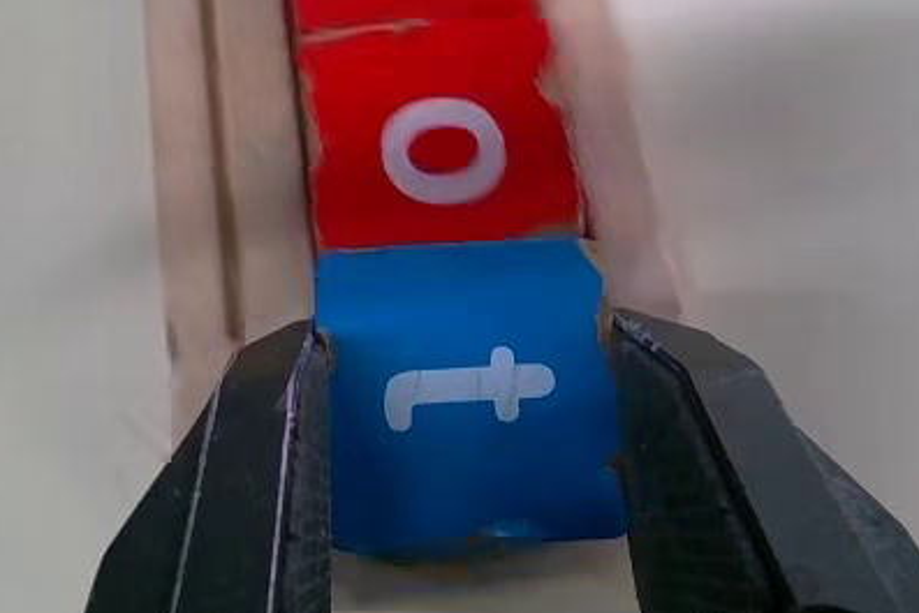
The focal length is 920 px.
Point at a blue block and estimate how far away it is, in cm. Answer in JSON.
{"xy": [494, 445], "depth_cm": 9.1}
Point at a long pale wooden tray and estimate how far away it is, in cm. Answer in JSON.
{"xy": [225, 133], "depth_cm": 12.0}
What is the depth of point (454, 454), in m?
0.09
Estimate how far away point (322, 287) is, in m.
0.10
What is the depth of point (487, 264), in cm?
10.2
